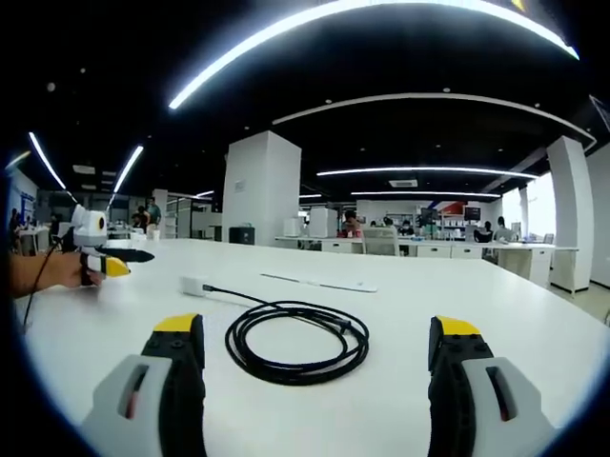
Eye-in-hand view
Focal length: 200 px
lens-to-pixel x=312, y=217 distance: 273 cm
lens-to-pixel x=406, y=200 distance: 516 cm
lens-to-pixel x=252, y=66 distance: 168 cm
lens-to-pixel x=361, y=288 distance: 41 cm
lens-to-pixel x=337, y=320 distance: 24 cm
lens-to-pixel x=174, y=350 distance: 6 cm
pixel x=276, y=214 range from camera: 333 cm
